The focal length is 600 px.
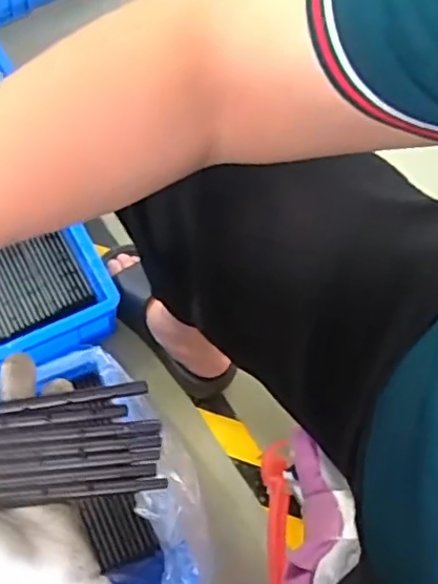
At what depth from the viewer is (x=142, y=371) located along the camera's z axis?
2.714ft

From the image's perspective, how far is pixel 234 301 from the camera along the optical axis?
488mm

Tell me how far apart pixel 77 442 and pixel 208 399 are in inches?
20.75

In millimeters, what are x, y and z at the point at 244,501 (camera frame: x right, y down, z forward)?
(28, 272, 778)

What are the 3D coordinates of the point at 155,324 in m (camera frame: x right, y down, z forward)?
(-0.084, 0.043, 0.760)

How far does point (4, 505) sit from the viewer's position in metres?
0.285

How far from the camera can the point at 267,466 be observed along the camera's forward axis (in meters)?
0.777

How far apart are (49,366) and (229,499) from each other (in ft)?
0.947

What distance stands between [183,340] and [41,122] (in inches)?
19.51

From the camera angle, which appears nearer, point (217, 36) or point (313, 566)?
point (217, 36)

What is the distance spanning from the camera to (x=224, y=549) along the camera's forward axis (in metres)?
0.738

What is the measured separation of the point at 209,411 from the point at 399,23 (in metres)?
0.667

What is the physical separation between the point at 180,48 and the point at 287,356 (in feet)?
0.941

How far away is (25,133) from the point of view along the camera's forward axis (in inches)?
10.57

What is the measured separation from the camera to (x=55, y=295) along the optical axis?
0.829m

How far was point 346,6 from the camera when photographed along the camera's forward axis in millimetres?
233

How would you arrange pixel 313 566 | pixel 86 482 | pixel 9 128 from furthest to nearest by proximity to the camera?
pixel 313 566 > pixel 86 482 > pixel 9 128

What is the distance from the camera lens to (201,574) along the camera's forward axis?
25.34 inches

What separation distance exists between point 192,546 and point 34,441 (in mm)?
395

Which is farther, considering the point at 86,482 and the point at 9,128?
the point at 86,482

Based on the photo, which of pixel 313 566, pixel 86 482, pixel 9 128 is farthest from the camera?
pixel 313 566

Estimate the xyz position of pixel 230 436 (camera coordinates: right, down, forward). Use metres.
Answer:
(0.010, 0.199, 0.822)
